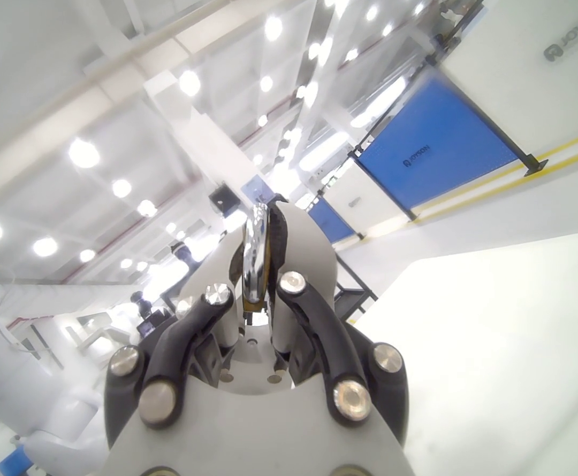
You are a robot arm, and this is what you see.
What distance is pixel column 526, row 312 from the camera at? Answer in a sentence. That's 0.32 m.
Where along the depth axis is pixel column 120, row 98, counting from the camera? Tell me briefly. Estimated at 2.24 m.
Depth estimate for pixel column 151, row 8, please. Answer in a sentence. The depth is 2.20 m.
What's the camera depth reading for pixel column 149, row 238? Answer in a sentence. The camera is 5.16 m from pixel column 149, row 238.
For this image, determine the depth of pixel column 101, row 22. Tell me briefly. Approximately 1.94 m.
Estimate depth: pixel column 120, row 163. Answer in a sentence. It's roughly 3.21 m from the lens.
What's the depth to pixel column 110, row 265? Tell me briefly. 4.95 m, roughly.
